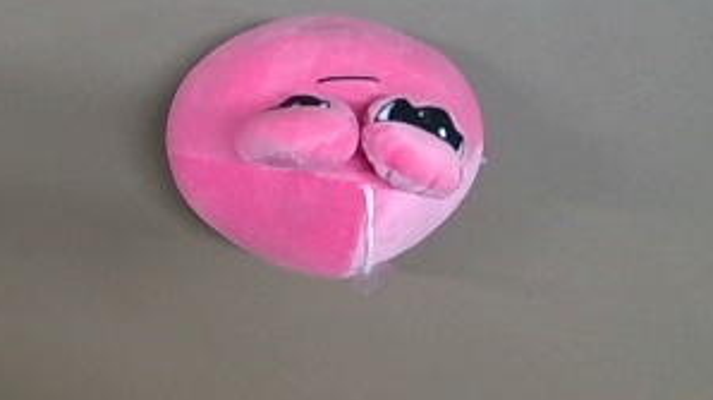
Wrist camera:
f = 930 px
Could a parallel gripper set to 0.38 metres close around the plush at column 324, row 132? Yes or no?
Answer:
yes
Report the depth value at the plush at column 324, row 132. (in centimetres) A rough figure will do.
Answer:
44
